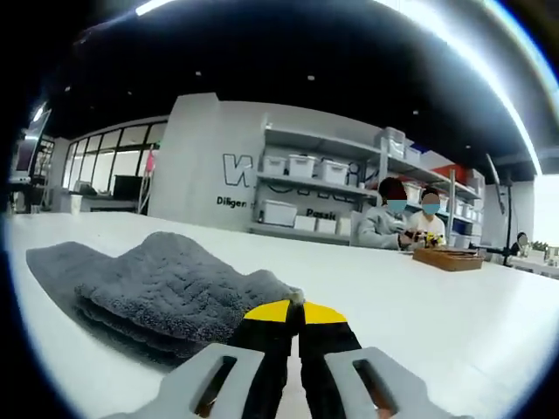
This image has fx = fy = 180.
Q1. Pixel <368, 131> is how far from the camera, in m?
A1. That's 2.652 m.

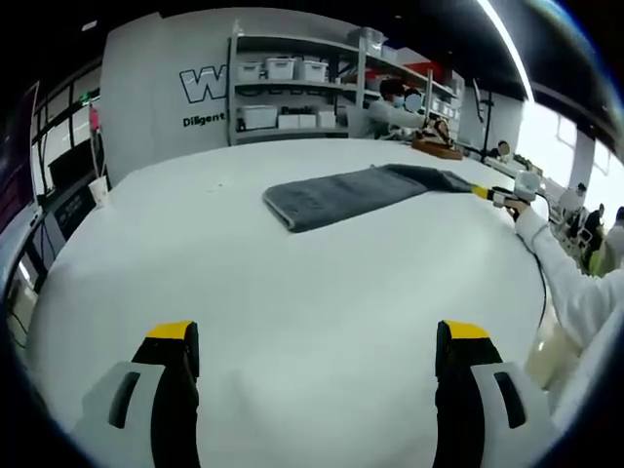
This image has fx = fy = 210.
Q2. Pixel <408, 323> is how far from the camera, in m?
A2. That's 0.169 m.

